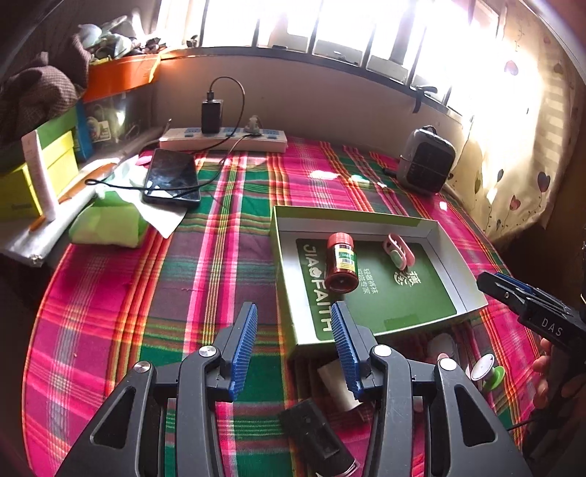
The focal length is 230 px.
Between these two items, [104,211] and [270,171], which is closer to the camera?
[104,211]

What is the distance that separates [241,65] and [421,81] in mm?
484

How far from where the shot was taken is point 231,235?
0.234 meters

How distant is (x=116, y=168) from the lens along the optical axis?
200mm

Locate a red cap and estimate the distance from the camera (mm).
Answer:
(340, 239), 215 mm

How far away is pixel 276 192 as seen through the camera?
1.013 feet

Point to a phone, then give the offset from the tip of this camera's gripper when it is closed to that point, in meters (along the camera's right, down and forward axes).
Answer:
(171,179), offset (-0.159, -0.127, 0.127)

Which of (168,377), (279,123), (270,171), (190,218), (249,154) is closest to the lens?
(168,377)

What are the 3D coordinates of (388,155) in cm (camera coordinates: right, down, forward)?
(27.4, -26.8, 56.6)

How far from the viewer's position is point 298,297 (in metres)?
0.197

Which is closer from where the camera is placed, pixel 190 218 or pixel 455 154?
pixel 190 218

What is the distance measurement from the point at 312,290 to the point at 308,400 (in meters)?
0.101

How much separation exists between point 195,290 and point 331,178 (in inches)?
11.42

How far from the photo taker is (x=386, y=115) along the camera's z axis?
492 millimetres

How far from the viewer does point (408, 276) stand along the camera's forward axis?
24.1 centimetres

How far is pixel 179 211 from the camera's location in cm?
24.1

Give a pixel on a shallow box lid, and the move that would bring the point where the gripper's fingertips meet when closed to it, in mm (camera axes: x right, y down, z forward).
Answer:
[421,222], offset (181, -72, 147)

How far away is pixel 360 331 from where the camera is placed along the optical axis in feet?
0.296

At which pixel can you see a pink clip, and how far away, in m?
(398,250), 0.244 m

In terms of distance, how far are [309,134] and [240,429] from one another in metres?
0.596

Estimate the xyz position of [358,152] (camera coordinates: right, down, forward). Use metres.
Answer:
(0.168, -0.246, 0.518)
